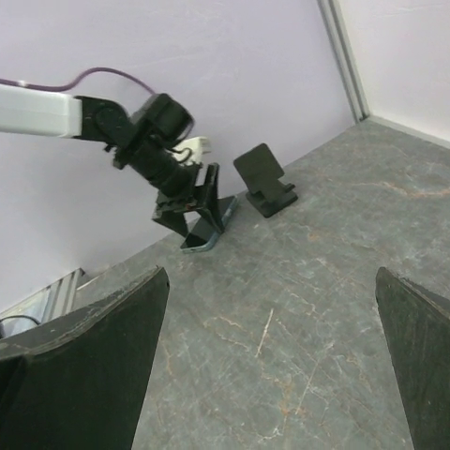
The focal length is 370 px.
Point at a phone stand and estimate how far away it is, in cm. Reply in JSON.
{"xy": [262, 179], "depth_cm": 62.8}
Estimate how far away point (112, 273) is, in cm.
72.8
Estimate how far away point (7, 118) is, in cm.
42.8
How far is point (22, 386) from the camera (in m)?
0.064
